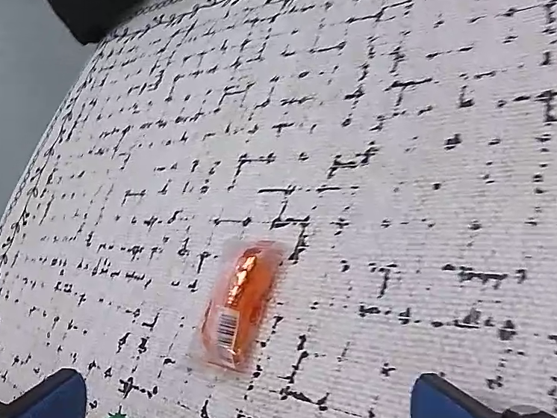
Confirm or deny: the orange packet is wider than 10 mm. Answer yes or no. -> Yes.
